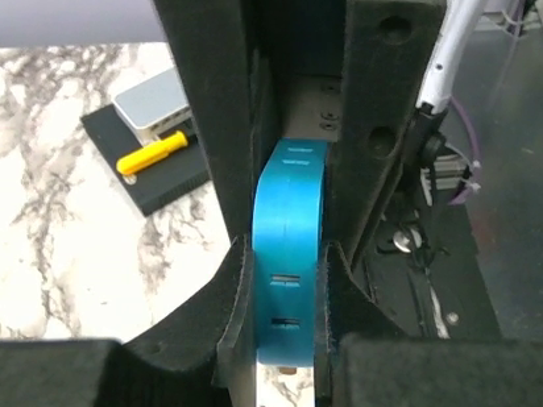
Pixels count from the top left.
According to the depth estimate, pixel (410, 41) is 11.1 cm from the camera.
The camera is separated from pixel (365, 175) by 14.1 cm.
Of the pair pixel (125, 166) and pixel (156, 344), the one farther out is pixel (125, 166).
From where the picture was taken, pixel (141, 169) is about 60.6 cm away.
